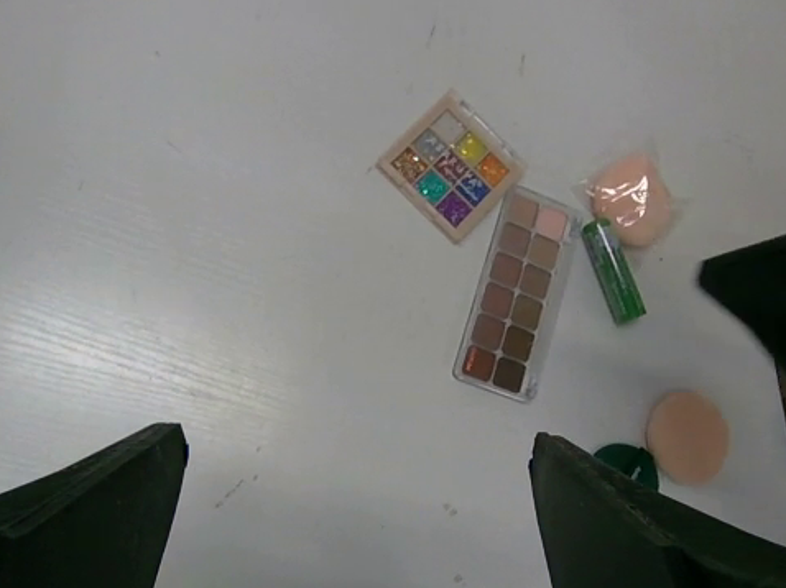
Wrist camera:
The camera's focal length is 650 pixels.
How far do I shift left or right to line up with the small multicolour palette near (451, 165) (cm)? Number only. Count left as positive.
=> -4.8
How far forward, along the gripper's axis, is the small multicolour palette near (451, 165) from the tips of the jaws (cm)? Number only.
=> 27.3
